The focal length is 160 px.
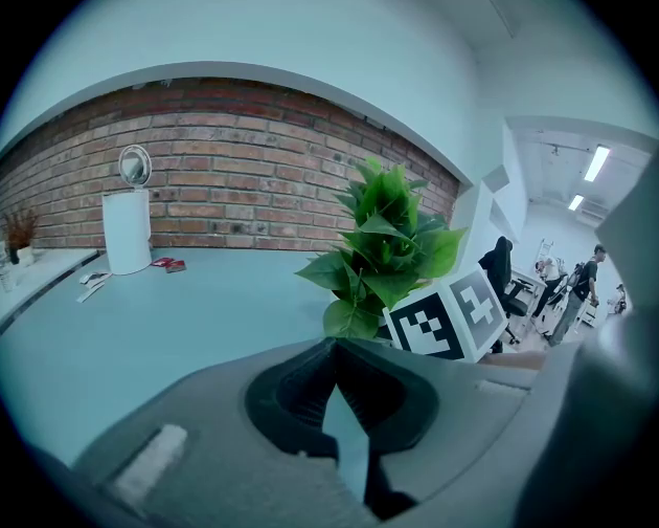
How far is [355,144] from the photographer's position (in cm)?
60.3

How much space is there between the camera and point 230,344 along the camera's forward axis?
0.201 meters

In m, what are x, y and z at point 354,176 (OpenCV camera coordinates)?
(0.112, -0.400, 0.662)

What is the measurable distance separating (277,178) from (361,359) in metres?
0.642

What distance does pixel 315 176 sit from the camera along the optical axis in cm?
60.0

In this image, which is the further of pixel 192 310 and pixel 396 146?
pixel 396 146

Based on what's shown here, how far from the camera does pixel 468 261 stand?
1064 millimetres

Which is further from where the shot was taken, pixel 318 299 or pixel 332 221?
pixel 332 221

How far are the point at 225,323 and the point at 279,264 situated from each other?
29.3 centimetres

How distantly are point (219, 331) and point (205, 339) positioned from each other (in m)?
0.026

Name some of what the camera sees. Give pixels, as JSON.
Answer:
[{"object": "plant", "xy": [382, 247]}]

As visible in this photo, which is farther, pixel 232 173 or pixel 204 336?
pixel 232 173

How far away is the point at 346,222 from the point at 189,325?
685 mm

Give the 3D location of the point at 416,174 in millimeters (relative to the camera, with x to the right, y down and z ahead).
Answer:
(520, -535, 795)

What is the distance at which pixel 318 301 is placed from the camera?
0.353 m

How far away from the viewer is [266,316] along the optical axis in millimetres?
275

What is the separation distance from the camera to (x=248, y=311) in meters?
0.277

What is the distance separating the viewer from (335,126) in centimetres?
54.2
